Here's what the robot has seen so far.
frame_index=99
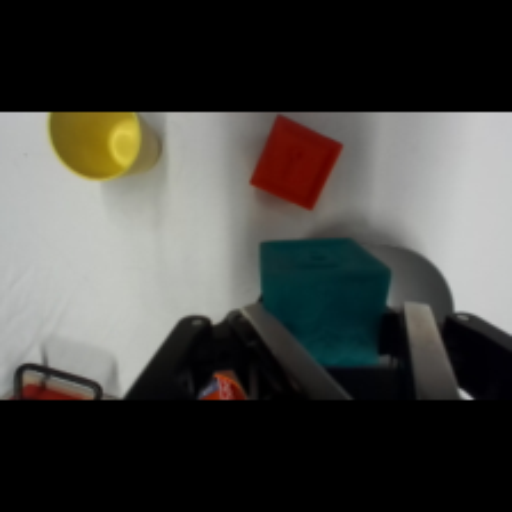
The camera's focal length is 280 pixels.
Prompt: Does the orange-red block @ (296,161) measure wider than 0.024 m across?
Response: yes

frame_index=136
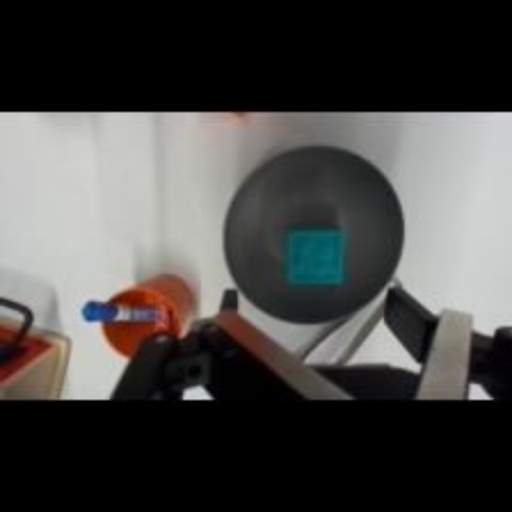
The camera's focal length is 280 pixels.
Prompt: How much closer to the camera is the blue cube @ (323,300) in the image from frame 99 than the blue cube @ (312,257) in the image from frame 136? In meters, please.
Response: 0.164

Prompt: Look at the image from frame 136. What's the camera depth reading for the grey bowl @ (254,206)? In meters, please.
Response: 0.301

